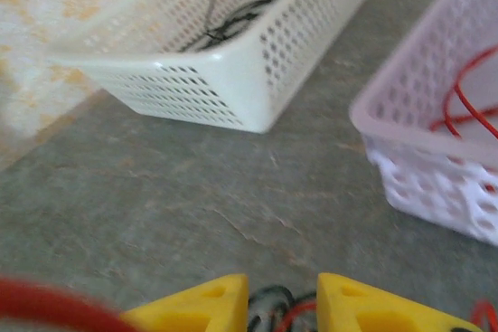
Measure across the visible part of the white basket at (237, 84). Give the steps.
Physical span ~ 28.1 cm
Edges: (64, 38), (334, 38)
Span in pixels = 334 - 64 = 270 px
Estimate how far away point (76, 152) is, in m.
0.404
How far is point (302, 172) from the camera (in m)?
0.273
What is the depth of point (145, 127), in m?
0.395
